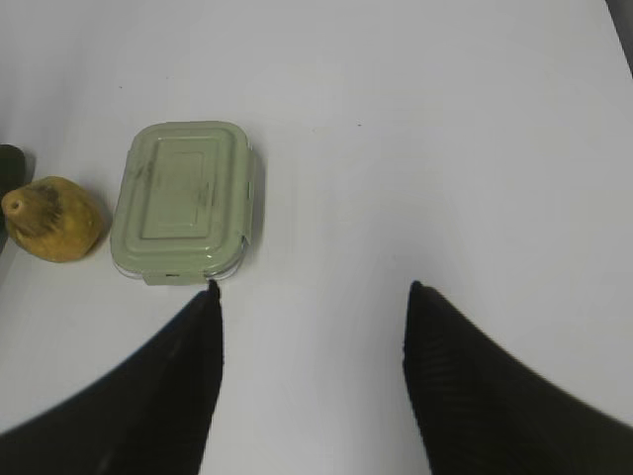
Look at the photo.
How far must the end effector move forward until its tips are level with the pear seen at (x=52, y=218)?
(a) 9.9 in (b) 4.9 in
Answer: (a)
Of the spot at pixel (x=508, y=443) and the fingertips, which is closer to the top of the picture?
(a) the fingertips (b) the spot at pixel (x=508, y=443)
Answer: (a)
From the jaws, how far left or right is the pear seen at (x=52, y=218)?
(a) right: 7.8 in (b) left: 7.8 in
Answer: (b)
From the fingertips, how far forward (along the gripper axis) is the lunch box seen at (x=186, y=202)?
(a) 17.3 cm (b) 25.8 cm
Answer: (b)
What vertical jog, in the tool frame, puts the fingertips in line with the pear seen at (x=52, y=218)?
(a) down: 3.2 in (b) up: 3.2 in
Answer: (a)
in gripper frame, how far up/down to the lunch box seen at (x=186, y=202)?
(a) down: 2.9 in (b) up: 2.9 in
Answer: (a)
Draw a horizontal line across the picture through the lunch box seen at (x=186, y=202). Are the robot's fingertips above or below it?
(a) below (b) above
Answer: (a)
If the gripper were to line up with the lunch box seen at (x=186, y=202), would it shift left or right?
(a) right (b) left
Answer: (b)
